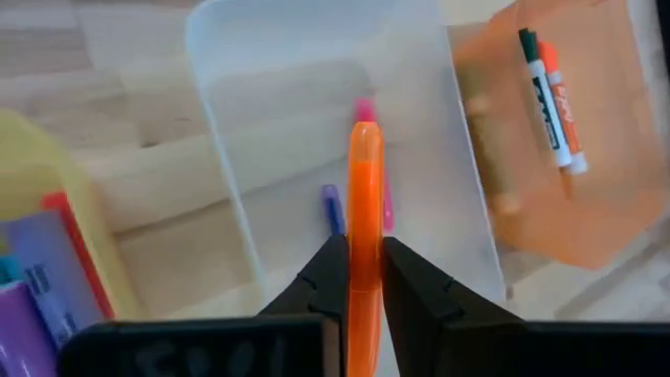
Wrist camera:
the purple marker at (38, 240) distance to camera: 129 millimeters
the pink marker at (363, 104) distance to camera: 229 millimeters
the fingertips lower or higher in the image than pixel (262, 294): higher
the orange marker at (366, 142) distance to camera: 100 millimeters
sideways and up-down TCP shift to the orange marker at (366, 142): left: 2 millimeters, up: 35 millimeters
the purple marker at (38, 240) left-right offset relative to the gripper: left: 126 millimeters
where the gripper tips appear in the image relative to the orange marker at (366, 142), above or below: below
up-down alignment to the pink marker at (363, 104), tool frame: up: 33 millimeters
